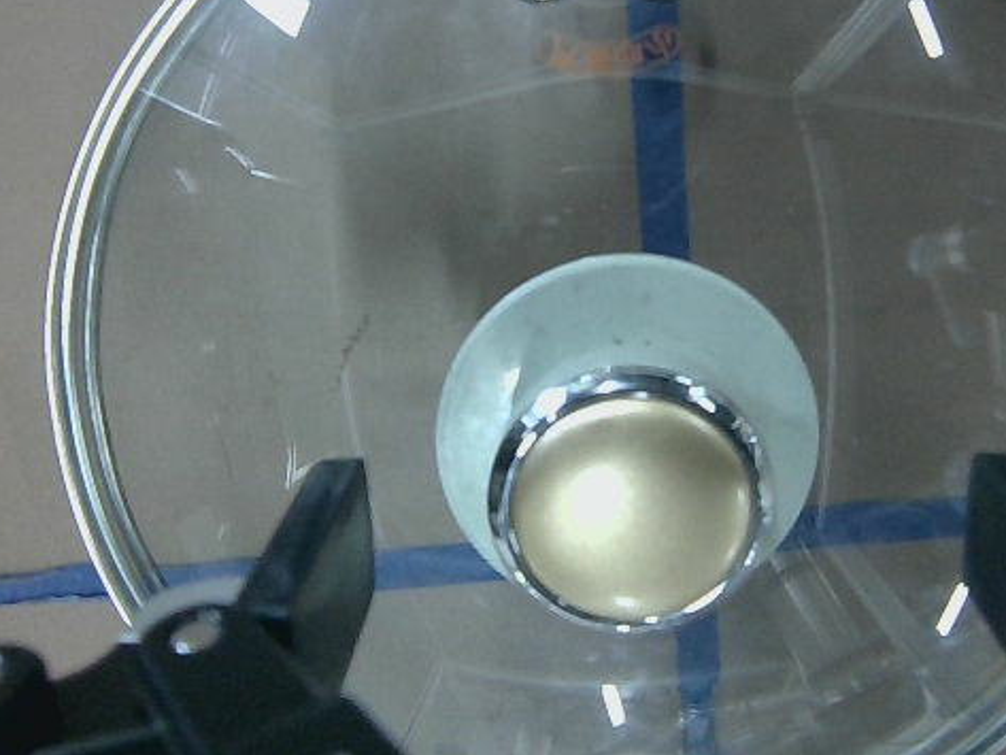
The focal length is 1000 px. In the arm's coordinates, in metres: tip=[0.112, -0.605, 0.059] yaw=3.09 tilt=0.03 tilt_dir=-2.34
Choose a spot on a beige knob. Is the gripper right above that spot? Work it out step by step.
Beige knob: at (632, 492)
Spot straight below the gripper: (667, 484)
Offset right in the picture ≈ -0.006 m
Offset up in the picture ≈ 0.005 m
Picture right, in the arm's axes = (cos(yaw), sin(yaw)) = (cos(3.09), sin(3.09)) = (-0.999, 0.052)
Picture up, in the arm's axes = (-sin(yaw), cos(yaw)) = (-0.052, -0.999)
Move = offset right × picture right + offset up × picture up = -0.006 × (-0.999, 0.052) + 0.005 × (-0.052, -0.999) = (0.006, -0.005) m
New position = tip + move = (0.112, -0.605) + (0.006, -0.005) = (0.118, -0.610) m
Distance to move = √(0.006² + (-0.005)²) = 0.008 m
Lined up (within 0.02 m)? 0.008 < 0.02, so yes
